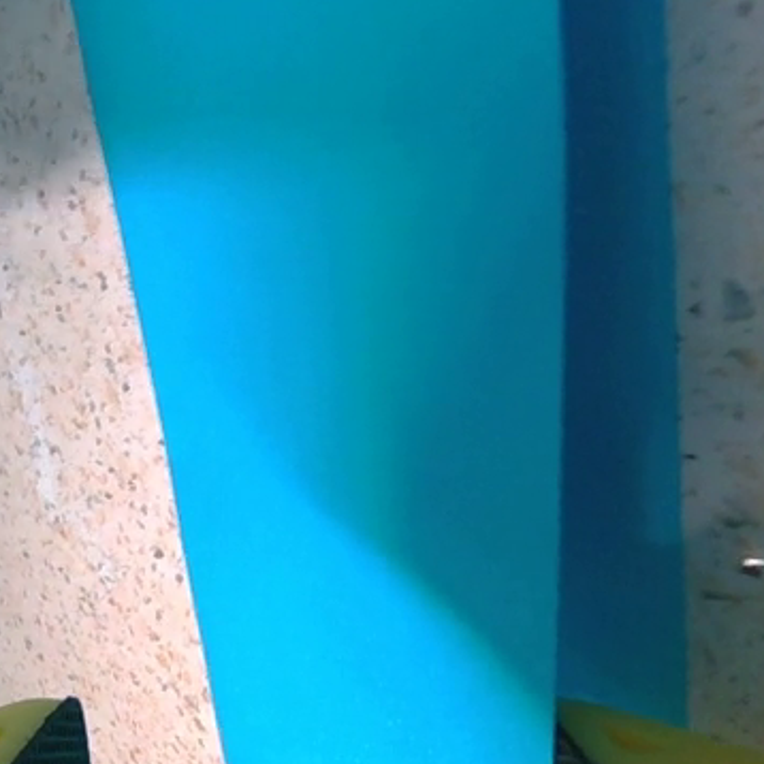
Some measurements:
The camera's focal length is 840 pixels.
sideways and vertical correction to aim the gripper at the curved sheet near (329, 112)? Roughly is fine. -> right 4 mm / up 62 mm
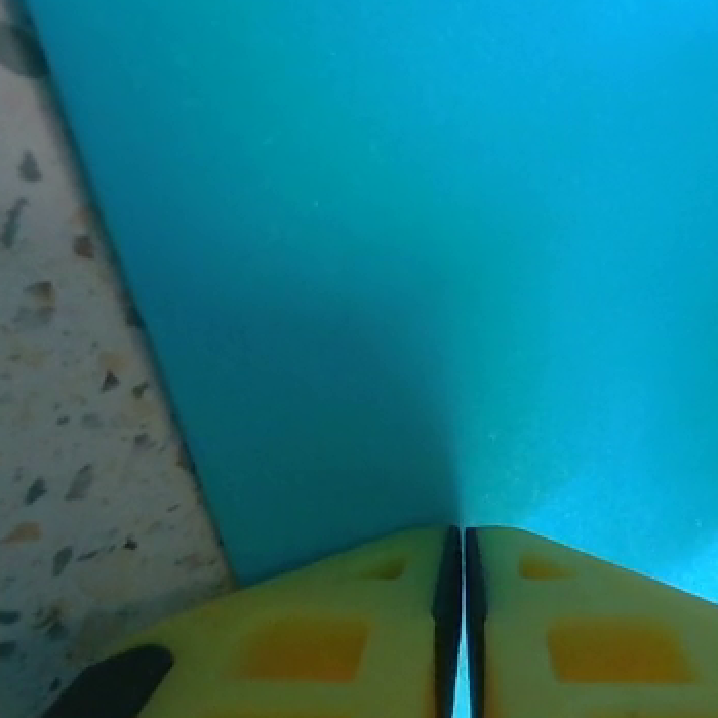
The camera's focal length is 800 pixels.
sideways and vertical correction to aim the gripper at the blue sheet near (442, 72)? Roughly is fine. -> left 2 mm / up 55 mm
